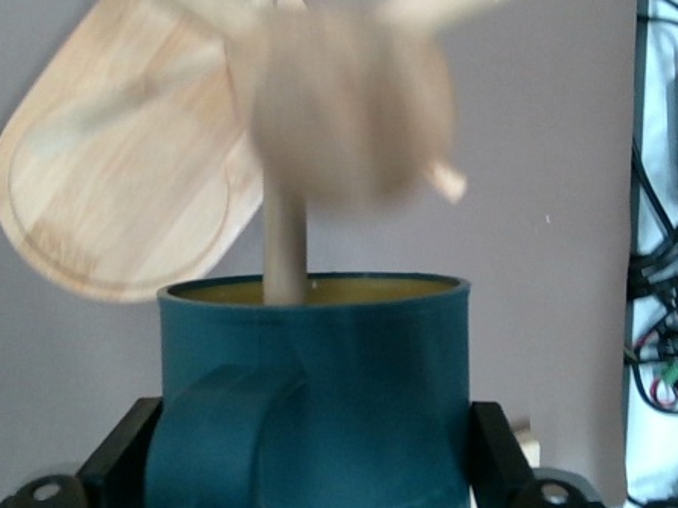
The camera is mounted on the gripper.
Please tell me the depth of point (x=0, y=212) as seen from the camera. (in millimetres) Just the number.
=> 334
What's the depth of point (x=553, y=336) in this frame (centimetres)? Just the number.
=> 46.2
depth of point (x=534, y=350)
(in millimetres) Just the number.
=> 464
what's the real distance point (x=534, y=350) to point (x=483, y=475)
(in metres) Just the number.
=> 0.349
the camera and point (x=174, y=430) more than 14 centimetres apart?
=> No
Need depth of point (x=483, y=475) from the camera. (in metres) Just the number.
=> 0.137
